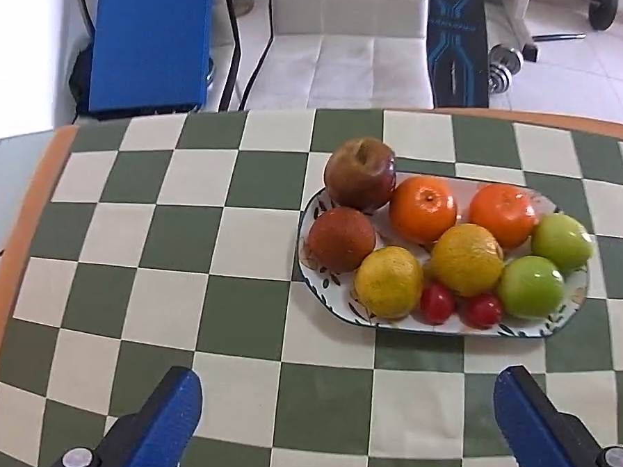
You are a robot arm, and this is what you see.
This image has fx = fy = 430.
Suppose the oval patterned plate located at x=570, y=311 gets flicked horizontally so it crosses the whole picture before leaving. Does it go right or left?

left

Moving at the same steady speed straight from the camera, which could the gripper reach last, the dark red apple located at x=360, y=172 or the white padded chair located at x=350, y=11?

the white padded chair

